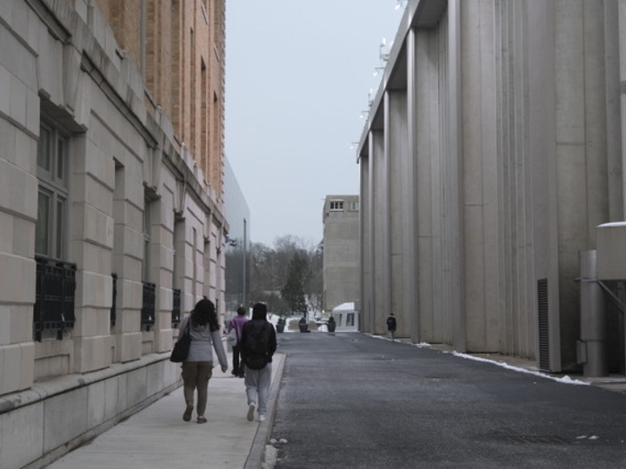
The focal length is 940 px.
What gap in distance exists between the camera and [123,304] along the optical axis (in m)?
14.0

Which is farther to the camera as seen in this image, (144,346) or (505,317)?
(505,317)

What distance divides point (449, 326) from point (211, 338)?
32.4 m

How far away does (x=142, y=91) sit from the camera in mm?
16402

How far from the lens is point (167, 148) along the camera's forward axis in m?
18.6

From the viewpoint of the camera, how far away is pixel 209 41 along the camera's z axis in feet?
107

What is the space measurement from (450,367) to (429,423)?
1354cm

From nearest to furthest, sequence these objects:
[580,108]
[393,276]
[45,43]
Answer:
[45,43] < [580,108] < [393,276]

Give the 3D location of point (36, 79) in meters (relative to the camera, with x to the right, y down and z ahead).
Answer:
(-2.65, -1.49, 9.07)

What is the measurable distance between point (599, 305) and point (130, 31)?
42.8 ft

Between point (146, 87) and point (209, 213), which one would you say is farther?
point (209, 213)

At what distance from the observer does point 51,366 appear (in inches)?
403

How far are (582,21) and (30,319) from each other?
63.0ft

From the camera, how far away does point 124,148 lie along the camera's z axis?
14228mm

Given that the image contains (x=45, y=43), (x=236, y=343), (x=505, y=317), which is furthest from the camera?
(x=505, y=317)

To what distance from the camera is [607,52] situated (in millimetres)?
24070

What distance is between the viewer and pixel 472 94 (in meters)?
37.2

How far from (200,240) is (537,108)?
10008mm

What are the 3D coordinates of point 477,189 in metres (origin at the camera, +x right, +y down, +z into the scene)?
(6.48, -1.76, 37.01)

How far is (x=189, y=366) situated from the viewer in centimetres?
1314

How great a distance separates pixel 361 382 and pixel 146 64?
839 cm

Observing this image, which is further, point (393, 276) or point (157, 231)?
point (393, 276)

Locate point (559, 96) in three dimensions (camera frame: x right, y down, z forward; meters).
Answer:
(6.33, -3.54, 24.13)
